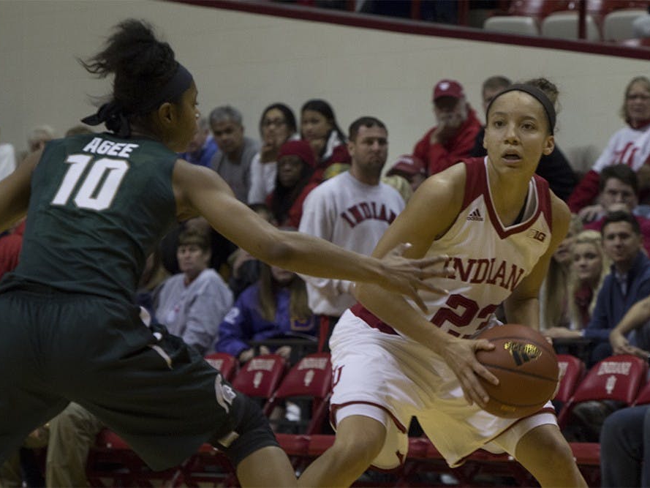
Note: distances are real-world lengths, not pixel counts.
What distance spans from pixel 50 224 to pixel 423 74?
13446 mm

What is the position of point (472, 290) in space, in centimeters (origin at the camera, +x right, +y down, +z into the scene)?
(53, 16, 838)

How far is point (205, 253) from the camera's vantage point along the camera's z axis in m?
15.8

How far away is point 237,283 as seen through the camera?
1602cm

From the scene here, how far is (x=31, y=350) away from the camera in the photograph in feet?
21.5

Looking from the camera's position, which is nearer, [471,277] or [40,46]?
[471,277]

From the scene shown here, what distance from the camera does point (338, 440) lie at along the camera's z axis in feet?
25.5

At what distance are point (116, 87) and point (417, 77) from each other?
1300 centimetres

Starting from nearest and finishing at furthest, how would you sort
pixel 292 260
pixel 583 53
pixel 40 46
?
pixel 292 260 → pixel 583 53 → pixel 40 46

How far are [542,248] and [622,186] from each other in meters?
6.73

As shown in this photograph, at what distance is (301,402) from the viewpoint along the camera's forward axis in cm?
1420

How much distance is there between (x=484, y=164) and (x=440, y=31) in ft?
38.3

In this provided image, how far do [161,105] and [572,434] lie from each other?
19.8 ft

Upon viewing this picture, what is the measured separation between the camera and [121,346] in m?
6.62

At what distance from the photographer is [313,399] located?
1387 cm

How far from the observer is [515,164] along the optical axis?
8172 mm

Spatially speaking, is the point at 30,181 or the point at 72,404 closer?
the point at 30,181

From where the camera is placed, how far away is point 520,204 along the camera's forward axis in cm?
846

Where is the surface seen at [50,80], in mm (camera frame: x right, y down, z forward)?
(-2867, -1708, 24576)

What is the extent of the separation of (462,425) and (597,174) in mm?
8119

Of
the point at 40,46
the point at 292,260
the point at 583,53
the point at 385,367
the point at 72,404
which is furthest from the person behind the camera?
the point at 40,46

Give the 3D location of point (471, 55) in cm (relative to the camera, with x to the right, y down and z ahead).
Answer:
(122, -156, 1961)

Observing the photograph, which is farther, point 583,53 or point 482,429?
point 583,53
